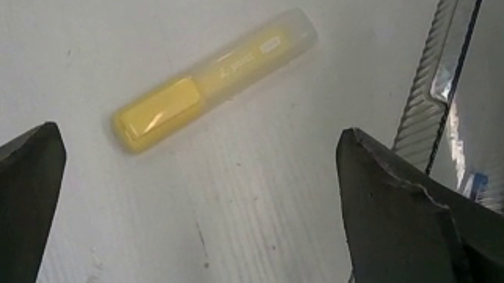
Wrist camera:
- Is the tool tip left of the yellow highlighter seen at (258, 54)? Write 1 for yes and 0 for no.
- 1
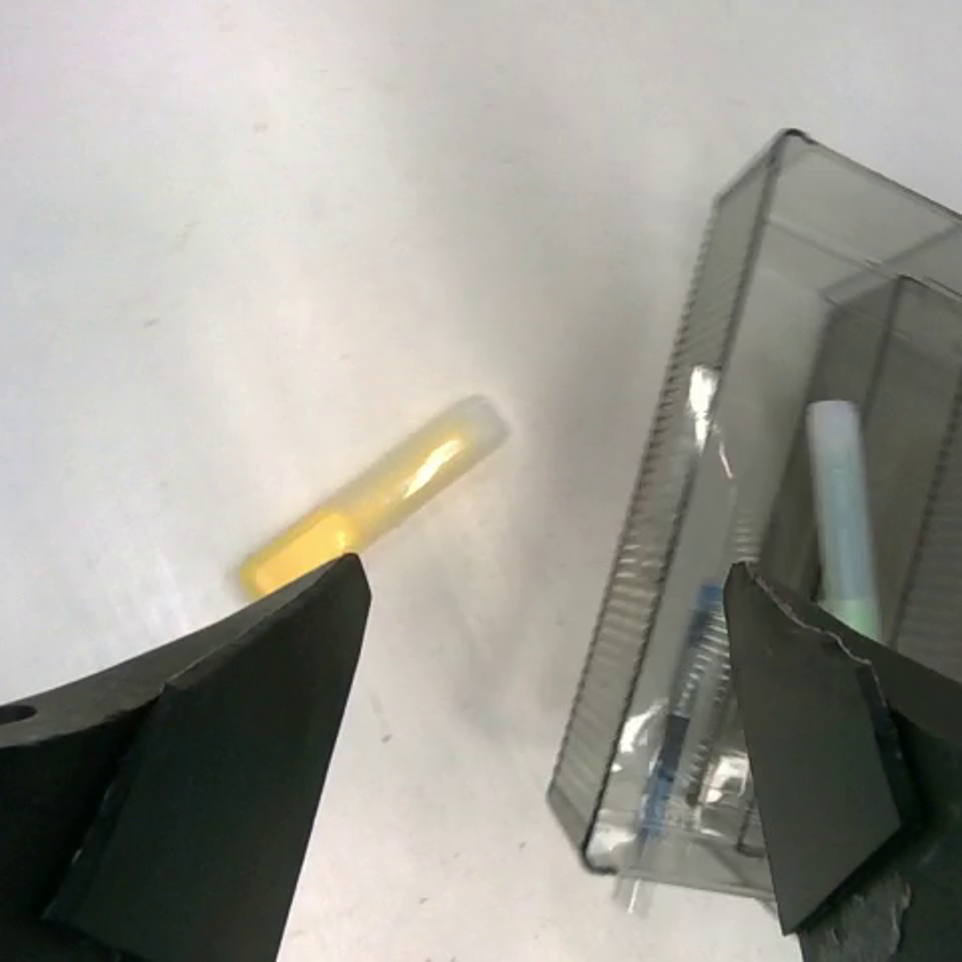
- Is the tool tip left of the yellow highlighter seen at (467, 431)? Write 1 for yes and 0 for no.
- 0
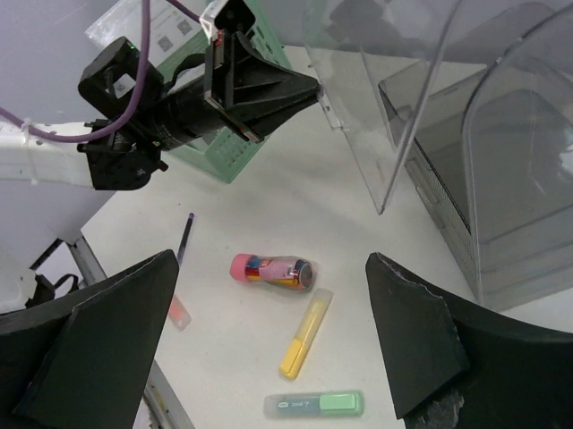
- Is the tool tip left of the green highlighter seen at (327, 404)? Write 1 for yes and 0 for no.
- 1
